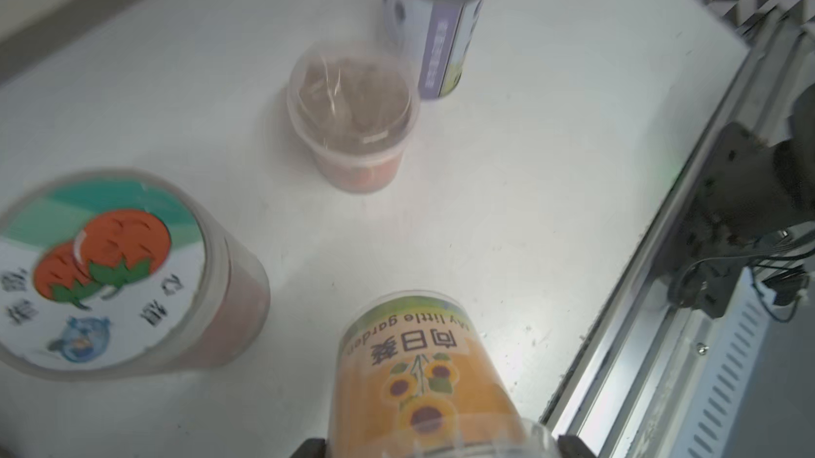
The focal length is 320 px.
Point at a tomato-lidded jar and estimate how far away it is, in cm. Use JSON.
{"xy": [86, 270], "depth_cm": 13.4}
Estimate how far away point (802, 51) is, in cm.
40.4
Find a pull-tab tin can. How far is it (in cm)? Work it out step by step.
Position in the image: (435, 12)
Edges: (384, 23), (476, 23)
Span in the image = 476 - 384 = 92 px
True span: about 6.7 cm
Depth = focal length * true span / span in the image = 320 * 6.7 / 92 = 23.3 cm
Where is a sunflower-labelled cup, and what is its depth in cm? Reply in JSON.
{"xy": [428, 380], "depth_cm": 8.1}
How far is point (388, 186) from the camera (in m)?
0.261
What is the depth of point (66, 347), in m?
0.127
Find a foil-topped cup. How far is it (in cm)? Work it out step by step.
Position in the image: (352, 113)
Edges: (287, 89), (407, 137)
Span in the image = sqrt((407 - 287)^2 + (137 - 89)^2) = 129 px
True span: about 7.9 cm
Depth = focal length * true span / span in the image = 320 * 7.9 / 129 = 19.6 cm
